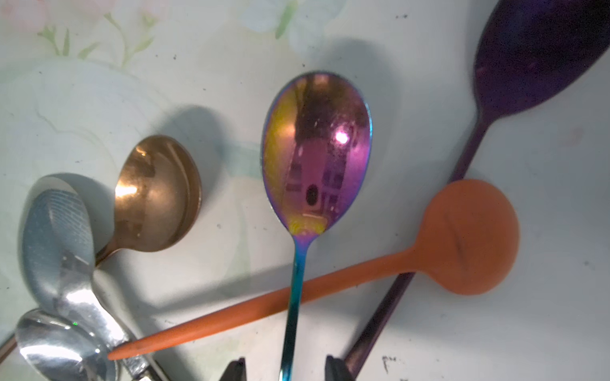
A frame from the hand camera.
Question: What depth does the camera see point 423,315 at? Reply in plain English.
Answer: Somewhere near 4.7 in.

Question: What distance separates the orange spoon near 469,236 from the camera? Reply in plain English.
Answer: Maybe 4.3 in.

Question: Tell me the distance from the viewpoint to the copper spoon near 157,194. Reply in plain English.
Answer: The depth is 4.1 in.

